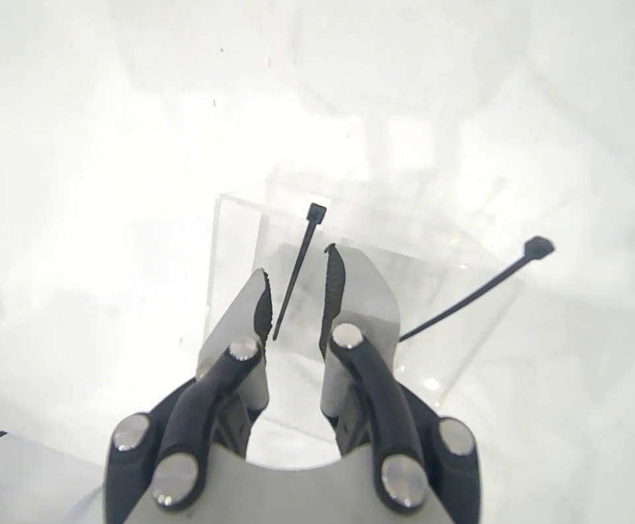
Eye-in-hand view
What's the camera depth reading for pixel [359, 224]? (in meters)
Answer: 0.123 m.
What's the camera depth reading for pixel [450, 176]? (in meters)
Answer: 0.108 m.
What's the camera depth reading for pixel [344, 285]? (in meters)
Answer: 0.090 m.
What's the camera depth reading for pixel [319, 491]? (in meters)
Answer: 0.063 m.
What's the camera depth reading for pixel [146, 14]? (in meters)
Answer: 0.105 m.
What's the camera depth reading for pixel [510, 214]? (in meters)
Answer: 0.110 m.
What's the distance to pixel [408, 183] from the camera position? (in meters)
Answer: 0.112 m.
